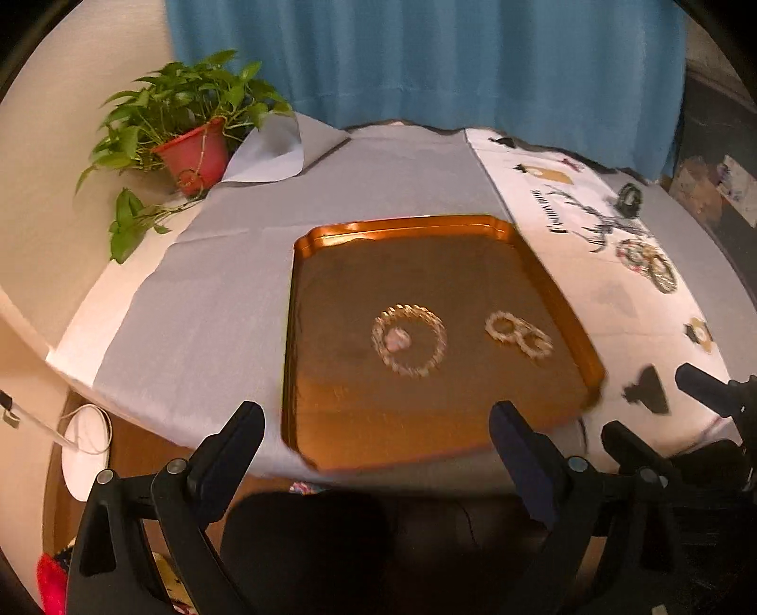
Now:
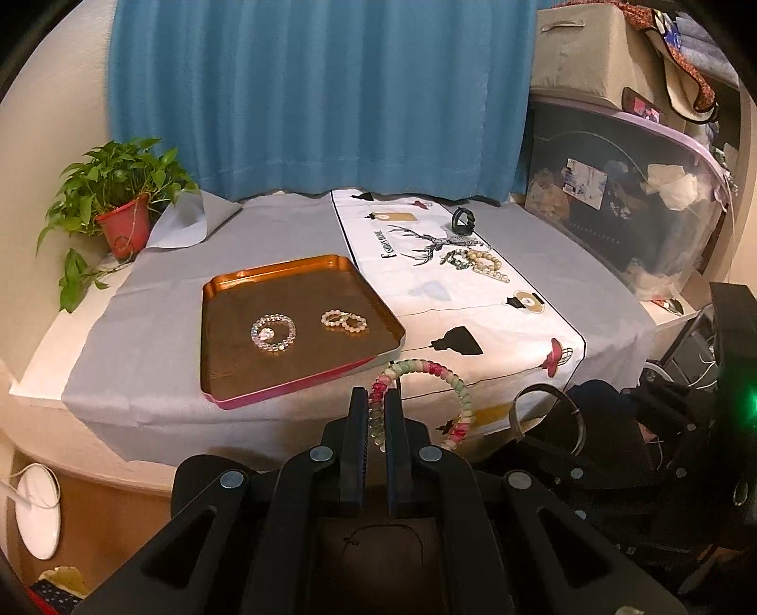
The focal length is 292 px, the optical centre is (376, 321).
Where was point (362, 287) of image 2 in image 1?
[533, 277]
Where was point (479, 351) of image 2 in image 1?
[667, 409]
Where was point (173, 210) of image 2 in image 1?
[258, 136]
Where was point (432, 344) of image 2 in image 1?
[625, 393]
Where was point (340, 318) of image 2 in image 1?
[514, 329]
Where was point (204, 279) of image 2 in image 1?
[297, 230]
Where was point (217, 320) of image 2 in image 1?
[315, 300]
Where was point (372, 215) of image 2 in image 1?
[521, 168]
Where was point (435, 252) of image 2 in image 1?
[607, 236]
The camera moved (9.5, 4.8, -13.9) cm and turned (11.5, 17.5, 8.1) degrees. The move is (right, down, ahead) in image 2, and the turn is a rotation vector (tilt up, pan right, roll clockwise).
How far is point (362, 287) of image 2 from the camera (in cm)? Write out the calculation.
Match in image 1: (533, 277)
Lens distortion: too large to triangulate
Depth: about 44.7 cm
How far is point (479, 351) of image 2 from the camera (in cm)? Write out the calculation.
Match in image 1: (667, 409)
Lens distortion: too large to triangulate
Depth: about 36.3 cm
